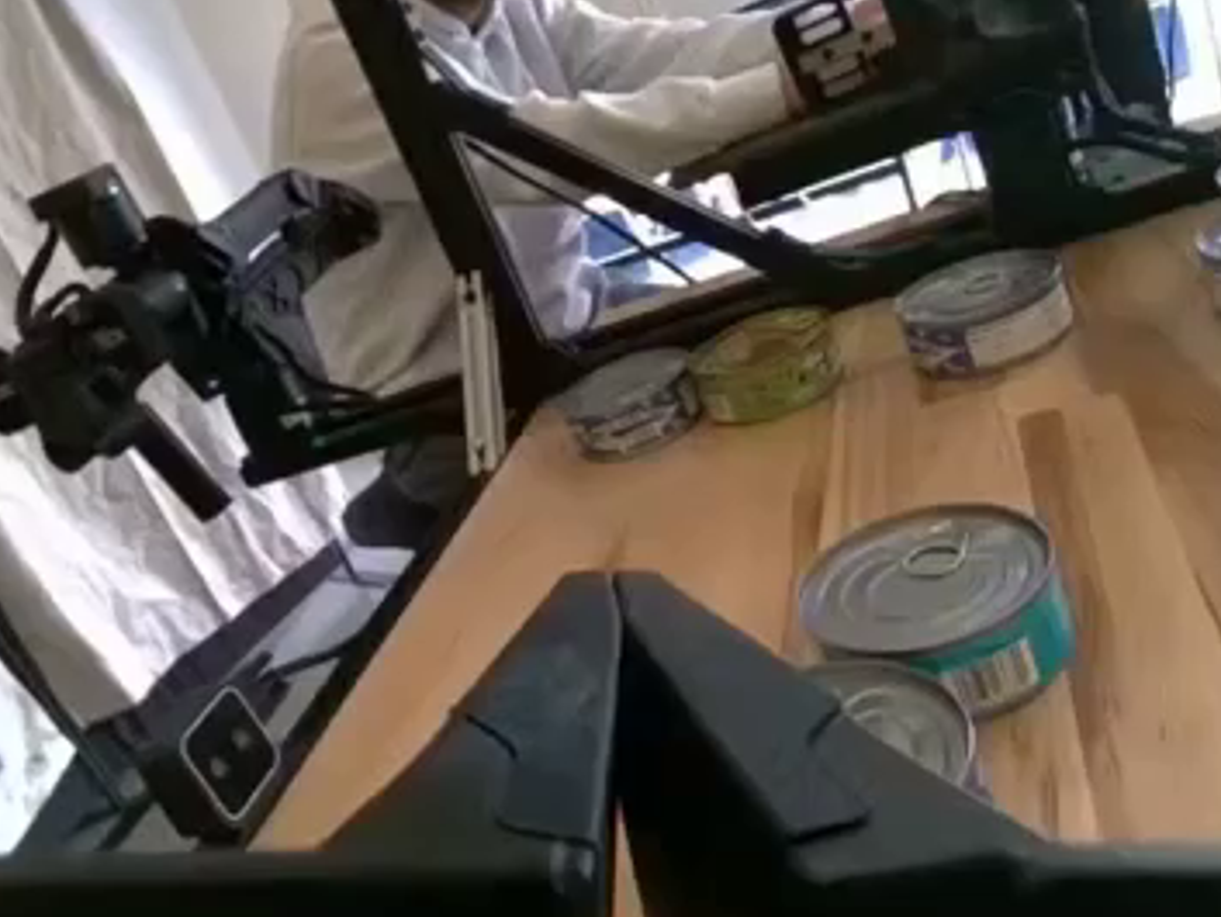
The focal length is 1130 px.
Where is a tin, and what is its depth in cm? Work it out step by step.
Location: (935, 589)
Edge pixels: (837, 547), (1073, 646)
Apparent size = √((1073 − 837)² + (646 − 547)²) = 256 px
Real size ≈ 8.4 cm
Depth = focal length × real size ÷ apparent size = 1130 × 8.4 ÷ 256 = 37.1 cm
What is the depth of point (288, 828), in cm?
45.8
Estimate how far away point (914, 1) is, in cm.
52.5
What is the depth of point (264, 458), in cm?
94.7
